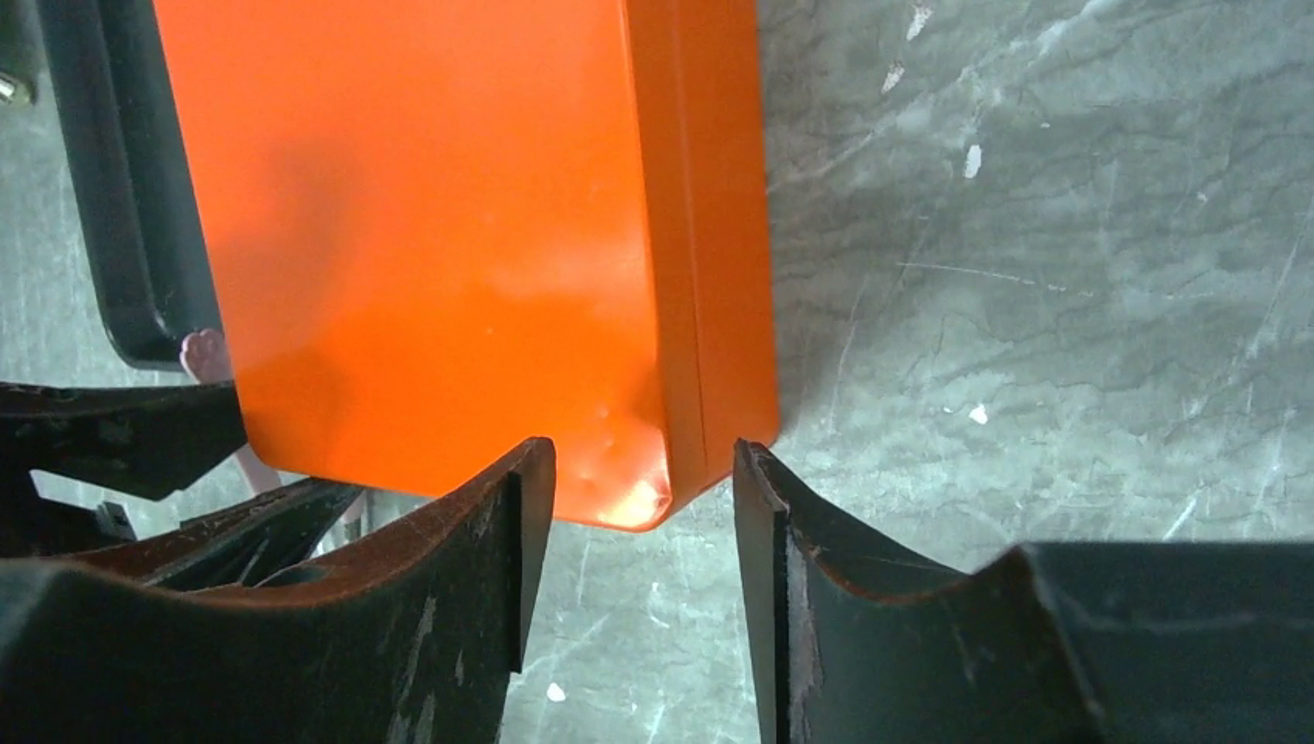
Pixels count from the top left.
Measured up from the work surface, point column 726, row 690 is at 0 centimetres.
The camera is 20 centimetres above the work surface.
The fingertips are 8 centimetres off the work surface.
